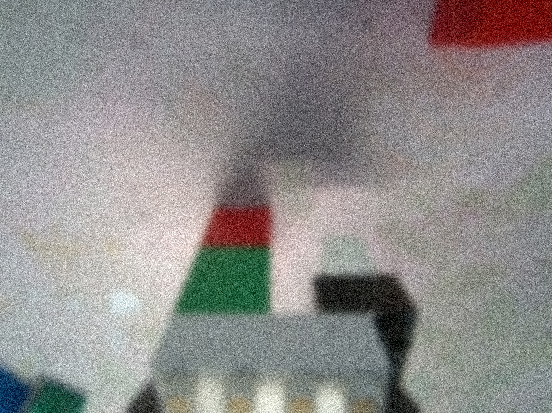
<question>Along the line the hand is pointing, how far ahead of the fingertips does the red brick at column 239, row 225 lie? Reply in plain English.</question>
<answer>Only counting the approach direction, the red brick at column 239, row 225 is forward of the fingertip plane by 2.6 in.</answer>
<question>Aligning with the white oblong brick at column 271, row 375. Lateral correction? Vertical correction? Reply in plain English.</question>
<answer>For the TCP to aim directly at the white oblong brick at column 271, row 375, the required in-plane correction is 0.0 in right and 1.1 in up.</answer>
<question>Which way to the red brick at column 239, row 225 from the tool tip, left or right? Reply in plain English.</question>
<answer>With the gripper as reference, the red brick at column 239, row 225 sits to the left.</answer>
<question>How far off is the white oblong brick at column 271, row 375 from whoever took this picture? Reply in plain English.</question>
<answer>From the viewpoint of this photo, the white oblong brick at column 271, row 375 is 2.6 in away.</answer>
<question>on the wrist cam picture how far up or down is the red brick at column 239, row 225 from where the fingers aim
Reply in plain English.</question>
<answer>In the gripper frame, the vertical correction needed to align with the red brick at column 239, row 225 is 0.7 in up.</answer>
